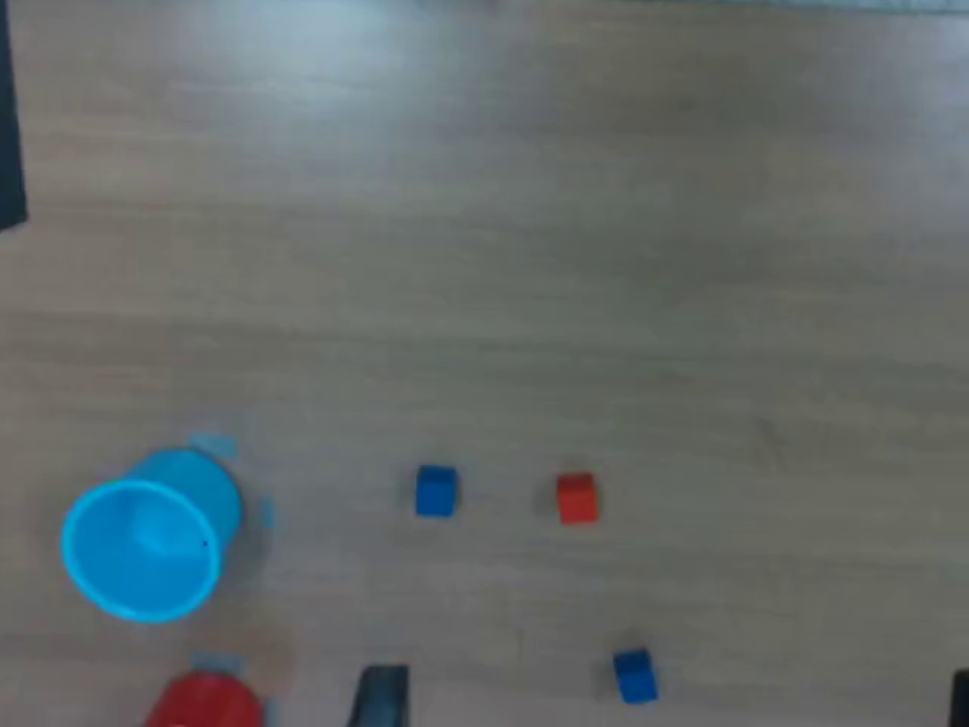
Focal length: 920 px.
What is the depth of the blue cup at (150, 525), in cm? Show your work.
Physical size ≈ 9.5 cm
Endpoints: (123, 478), (197, 606)
Size in the image = √((197 - 123)² + (606 - 478)²) = 148 px
Distance from the camera = focal length · physical size / size in the image = 920 · 9.5 / 148 = 59.1 cm
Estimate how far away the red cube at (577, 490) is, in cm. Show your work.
Physical size ≈ 3.4 cm
Endpoints: (577, 473), (577, 523)
Size in the image = 523 - 473 = 50 px
Distance from the camera = focal length · physical size / size in the image = 920 · 3.4 / 50 = 62.6 cm
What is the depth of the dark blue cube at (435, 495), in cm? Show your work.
Physical size ≈ 3.6 cm
Endpoints: (434, 517), (438, 465)
Size in the image = √((438 - 434)² + (517 - 465)²) = 52 px
Distance from the camera = focal length · physical size / size in the image = 920 · 3.6 / 52 = 63.7 cm
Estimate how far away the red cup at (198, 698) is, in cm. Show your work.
Physical size ≈ 6.9 cm
Endpoints: (159, 698), (258, 698)
Size in the image = 258 - 159 = 99 px
Distance from the camera = focal length · physical size / size in the image = 920 · 6.9 / 99 = 64.1 cm
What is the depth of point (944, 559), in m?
0.643
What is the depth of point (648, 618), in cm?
66.7
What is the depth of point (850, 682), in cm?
67.7
